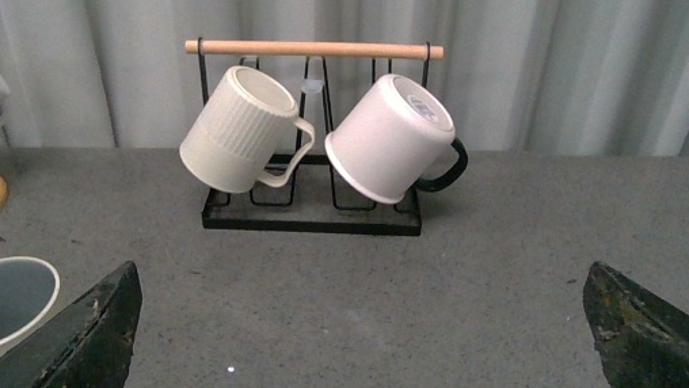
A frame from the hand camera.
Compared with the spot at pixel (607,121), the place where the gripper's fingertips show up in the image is lower.
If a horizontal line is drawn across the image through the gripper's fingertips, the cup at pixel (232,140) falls above it.
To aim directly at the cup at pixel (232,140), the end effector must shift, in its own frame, down.
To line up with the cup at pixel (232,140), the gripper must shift left.
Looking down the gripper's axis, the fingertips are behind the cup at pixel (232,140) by 13.7 in.
